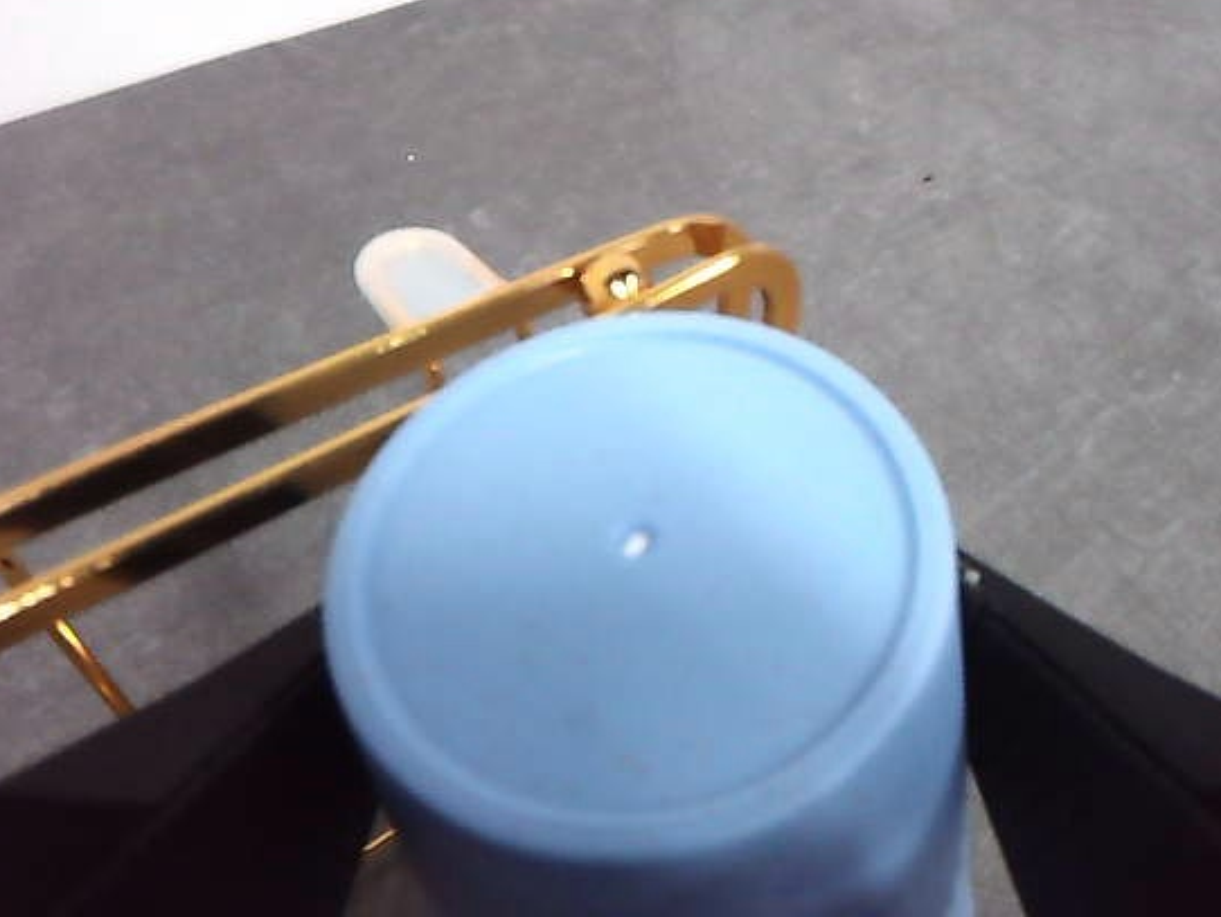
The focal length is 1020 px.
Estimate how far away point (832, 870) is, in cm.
8.2
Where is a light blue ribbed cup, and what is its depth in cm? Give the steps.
Location: (643, 611)
Edge pixels: (325, 615), (958, 615)
Apparent size = 958 - 325 = 633 px
Real size: about 5.5 cm
Distance from the camera = focal length * real size / apparent size = 1020 * 5.5 / 633 = 8.9 cm
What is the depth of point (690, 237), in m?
0.15
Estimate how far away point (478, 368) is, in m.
0.11
